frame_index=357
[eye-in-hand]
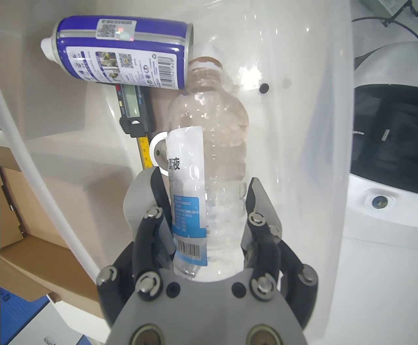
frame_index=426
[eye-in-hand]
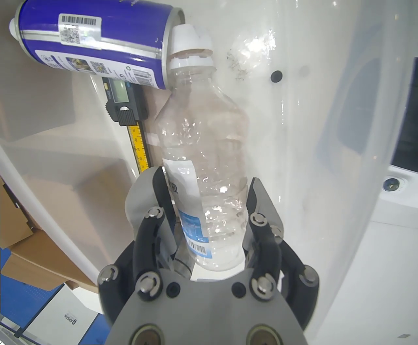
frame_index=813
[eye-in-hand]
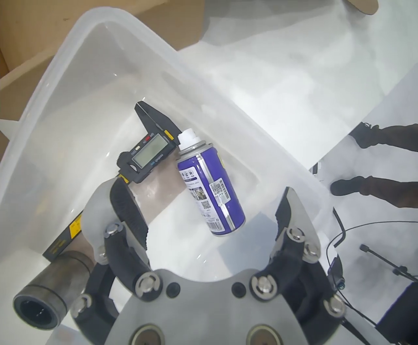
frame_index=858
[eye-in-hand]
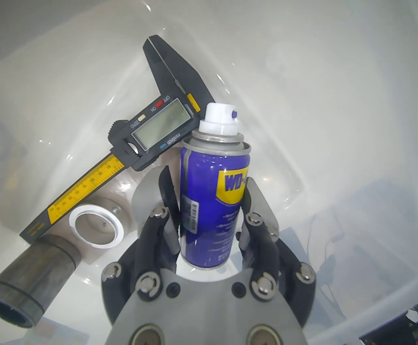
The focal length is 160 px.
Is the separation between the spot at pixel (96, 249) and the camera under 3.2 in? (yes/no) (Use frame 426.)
no

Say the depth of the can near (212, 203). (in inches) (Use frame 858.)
The can near (212, 203) has a depth from the camera of 3.9 in.

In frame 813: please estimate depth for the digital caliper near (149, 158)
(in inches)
Relative to the camera, the digital caliper near (149, 158) sits at a depth of 6.5 in.

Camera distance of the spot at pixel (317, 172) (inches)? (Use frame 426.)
Relative to the camera, the spot at pixel (317, 172) sits at a depth of 5.7 in.

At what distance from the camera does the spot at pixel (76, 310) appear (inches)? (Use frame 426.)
The camera sees the spot at pixel (76, 310) at a depth of 103.9 in.

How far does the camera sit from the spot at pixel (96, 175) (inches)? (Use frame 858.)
The distance from the camera to the spot at pixel (96, 175) is 4.9 in.

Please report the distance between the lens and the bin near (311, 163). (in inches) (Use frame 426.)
From the lens, the bin near (311, 163) is about 5.6 in away.

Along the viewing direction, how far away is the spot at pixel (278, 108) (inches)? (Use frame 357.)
From the lens, the spot at pixel (278, 108) is about 5.6 in away.

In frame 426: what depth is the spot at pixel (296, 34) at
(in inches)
In camera coordinates, the spot at pixel (296, 34) has a depth of 4.0 in.

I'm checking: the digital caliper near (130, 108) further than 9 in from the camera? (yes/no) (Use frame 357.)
no

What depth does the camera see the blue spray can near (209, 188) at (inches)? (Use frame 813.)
The camera sees the blue spray can near (209, 188) at a depth of 5.9 in.

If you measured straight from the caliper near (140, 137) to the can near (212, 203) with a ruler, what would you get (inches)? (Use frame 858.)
The estimated distance from the can near (212, 203) to the caliper near (140, 137) is 2.6 in.

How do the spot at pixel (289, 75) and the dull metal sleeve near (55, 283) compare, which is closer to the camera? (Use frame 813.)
The spot at pixel (289, 75) and the dull metal sleeve near (55, 283) differ in depth, and the closer of them is the dull metal sleeve near (55, 283).

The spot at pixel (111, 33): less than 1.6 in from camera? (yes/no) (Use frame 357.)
no

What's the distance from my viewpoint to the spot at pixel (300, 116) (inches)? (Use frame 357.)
The estimated depth of the spot at pixel (300, 116) from the camera is 5.6 in.

